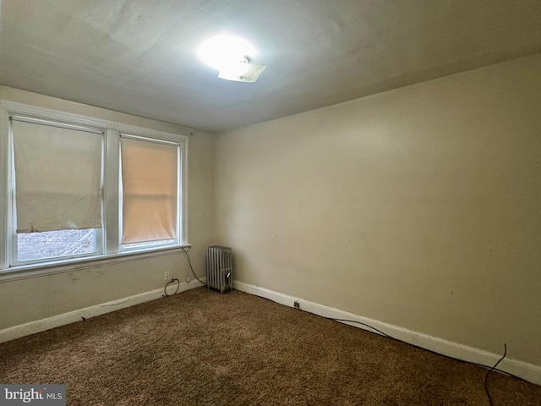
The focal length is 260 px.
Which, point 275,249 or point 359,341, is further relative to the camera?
point 275,249

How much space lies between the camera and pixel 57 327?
8.61 feet

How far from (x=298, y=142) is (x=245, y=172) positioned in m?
0.98

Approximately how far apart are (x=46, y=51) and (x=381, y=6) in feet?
7.21

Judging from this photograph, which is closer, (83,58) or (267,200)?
(83,58)

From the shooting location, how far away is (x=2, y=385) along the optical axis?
1791 mm

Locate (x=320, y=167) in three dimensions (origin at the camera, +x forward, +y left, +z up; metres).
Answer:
(2.98, -0.58, 0.41)

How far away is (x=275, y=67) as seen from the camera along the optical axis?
2.02 meters

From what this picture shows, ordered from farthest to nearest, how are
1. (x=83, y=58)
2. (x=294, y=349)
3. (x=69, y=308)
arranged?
1. (x=69, y=308)
2. (x=294, y=349)
3. (x=83, y=58)

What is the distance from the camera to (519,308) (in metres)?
1.92

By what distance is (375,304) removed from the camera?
8.48ft

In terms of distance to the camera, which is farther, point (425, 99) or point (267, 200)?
point (267, 200)

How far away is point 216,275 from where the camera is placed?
3701 millimetres

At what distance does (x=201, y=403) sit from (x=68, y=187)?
252 cm

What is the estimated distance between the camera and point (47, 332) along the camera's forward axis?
2525 mm

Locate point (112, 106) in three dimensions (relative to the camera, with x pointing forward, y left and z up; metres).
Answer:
(2.90, 1.78, 1.09)

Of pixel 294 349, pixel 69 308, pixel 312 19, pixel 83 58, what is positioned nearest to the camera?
pixel 312 19

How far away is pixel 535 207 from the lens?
73.1 inches

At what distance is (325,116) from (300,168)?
2.17 ft

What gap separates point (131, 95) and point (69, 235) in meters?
1.67

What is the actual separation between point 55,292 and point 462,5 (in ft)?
13.1

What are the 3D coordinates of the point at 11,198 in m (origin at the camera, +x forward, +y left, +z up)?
(2.47, 2.47, 0.04)

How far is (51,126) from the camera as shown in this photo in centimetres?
267
